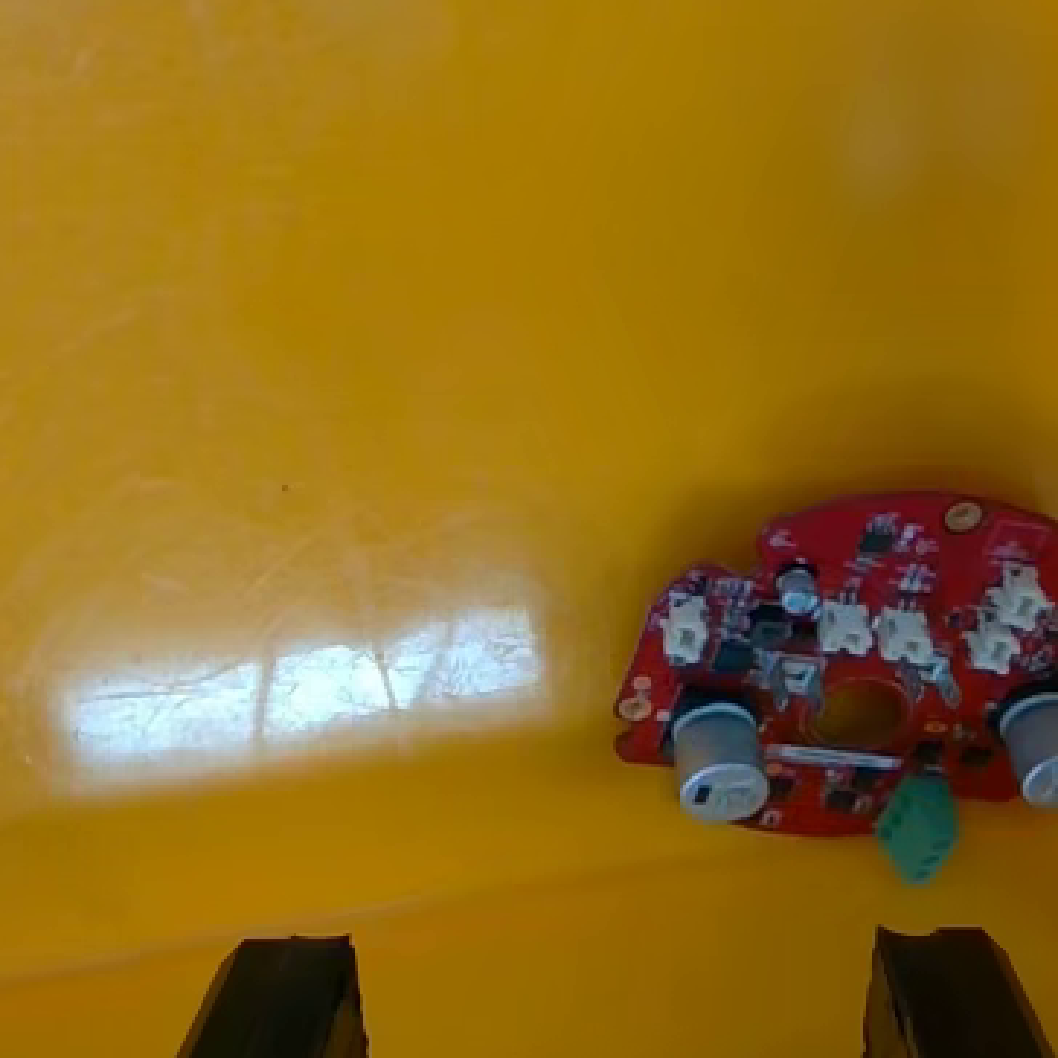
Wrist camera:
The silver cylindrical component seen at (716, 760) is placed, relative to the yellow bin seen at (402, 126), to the right in this shot.
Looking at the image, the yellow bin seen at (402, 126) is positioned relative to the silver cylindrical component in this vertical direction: up.
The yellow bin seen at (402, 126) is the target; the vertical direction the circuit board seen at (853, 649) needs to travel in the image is up.
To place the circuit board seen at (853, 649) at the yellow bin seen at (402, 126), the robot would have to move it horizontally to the left in the image.
